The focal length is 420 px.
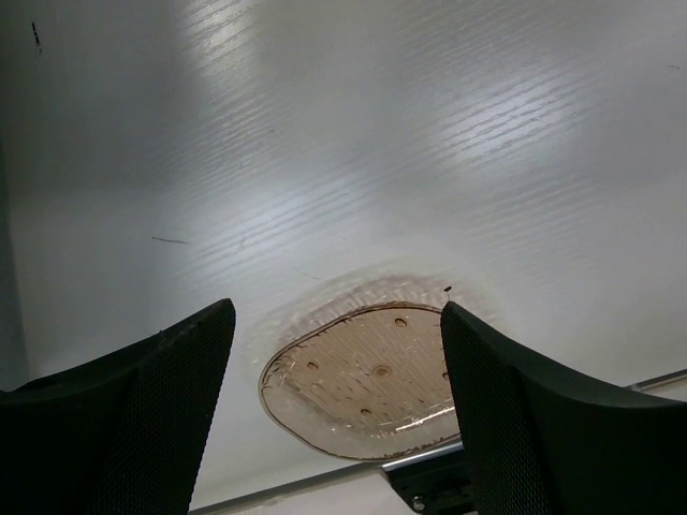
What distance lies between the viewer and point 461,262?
227mm

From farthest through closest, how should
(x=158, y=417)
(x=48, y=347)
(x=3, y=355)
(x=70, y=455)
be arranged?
(x=48, y=347), (x=3, y=355), (x=158, y=417), (x=70, y=455)

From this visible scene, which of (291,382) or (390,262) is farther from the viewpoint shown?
(291,382)

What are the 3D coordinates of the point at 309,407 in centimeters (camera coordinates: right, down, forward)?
(-3.0, 10.6, 29.2)

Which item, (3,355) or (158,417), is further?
(3,355)

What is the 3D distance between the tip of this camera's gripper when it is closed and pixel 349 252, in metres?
0.073

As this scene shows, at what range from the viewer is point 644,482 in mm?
50

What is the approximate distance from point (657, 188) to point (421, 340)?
0.148 m

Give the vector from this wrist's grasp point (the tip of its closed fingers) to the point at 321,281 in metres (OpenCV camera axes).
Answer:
(-0.011, -0.004, 0.081)

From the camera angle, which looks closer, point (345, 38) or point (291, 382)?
point (345, 38)

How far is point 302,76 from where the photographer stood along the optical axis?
16.6cm

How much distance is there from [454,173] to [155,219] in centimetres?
14.4

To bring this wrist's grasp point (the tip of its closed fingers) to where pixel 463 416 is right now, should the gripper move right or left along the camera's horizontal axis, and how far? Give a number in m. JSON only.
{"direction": "right", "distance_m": 0.037}

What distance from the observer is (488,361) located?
3.79 inches

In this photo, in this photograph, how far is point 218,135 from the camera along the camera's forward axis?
17.9 centimetres

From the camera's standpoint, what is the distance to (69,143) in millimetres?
179

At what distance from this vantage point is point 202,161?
0.186 metres

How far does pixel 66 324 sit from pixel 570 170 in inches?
11.12

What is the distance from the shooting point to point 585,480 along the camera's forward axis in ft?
0.197

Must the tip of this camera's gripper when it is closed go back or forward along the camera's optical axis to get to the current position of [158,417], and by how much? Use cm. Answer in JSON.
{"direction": "back", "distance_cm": 5.7}

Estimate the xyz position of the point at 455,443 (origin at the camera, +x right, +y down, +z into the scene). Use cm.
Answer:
(8.0, 14.8, 32.8)

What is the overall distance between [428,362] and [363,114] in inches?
6.45

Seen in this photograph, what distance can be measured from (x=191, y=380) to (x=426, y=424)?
240 millimetres

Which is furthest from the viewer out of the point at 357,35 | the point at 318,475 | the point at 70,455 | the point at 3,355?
the point at 318,475

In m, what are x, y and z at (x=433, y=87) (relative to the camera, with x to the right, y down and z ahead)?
(0.033, -0.068, 0.172)

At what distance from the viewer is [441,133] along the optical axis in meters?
0.183

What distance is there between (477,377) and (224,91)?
0.141 m
